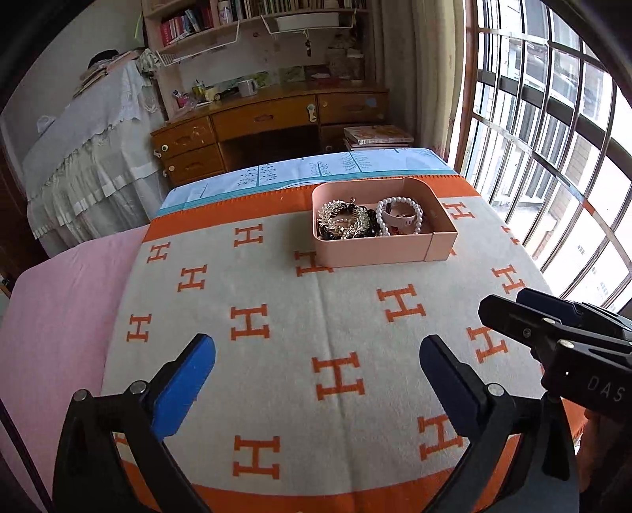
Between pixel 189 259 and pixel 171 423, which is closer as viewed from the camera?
pixel 171 423

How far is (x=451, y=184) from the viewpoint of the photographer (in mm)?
403

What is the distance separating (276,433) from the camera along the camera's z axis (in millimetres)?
184

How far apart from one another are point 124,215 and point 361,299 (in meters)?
1.46

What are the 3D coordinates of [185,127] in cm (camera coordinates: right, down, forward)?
(-62.0, -67.3, 89.9)

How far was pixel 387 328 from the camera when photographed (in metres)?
0.24

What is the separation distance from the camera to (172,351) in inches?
9.63

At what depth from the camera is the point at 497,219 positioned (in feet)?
1.08

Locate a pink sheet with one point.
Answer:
(59, 316)

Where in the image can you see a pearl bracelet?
(399, 215)

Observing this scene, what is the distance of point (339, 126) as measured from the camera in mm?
998

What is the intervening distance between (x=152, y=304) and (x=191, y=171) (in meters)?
1.06

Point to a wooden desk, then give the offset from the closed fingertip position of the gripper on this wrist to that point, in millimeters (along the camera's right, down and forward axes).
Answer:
(269,122), offset (-209, -704, 836)

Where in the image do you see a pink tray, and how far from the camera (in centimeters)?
(379, 251), 27.9 centimeters

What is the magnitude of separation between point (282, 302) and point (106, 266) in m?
0.67

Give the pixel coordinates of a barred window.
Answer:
(553, 138)

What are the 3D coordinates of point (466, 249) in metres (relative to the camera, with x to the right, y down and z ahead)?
(0.217, -0.027, 0.298)

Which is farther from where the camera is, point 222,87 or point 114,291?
point 222,87

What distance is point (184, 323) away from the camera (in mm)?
268

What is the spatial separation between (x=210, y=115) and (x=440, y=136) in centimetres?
96.9

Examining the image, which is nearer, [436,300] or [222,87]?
[436,300]

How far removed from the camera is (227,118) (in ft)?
3.02
